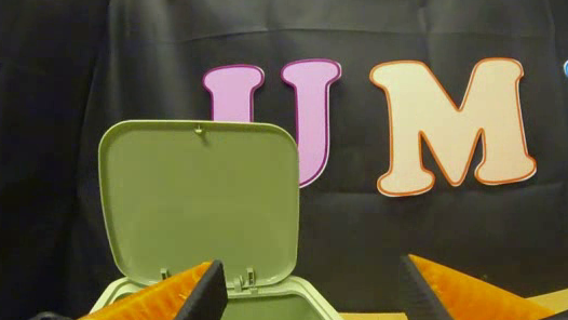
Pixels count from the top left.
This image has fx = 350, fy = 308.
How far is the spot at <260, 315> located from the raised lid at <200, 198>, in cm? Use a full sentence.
distance from the spot at <260, 315> to the raised lid at <200, 198> is roughly 15.7 cm
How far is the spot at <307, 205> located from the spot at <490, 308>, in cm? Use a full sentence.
distance from the spot at <307, 205> to the spot at <490, 308> is roughly 59.1 cm
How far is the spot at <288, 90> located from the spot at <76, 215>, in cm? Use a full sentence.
distance from the spot at <288, 90> to the spot at <76, 215> is roughly 62.7 cm
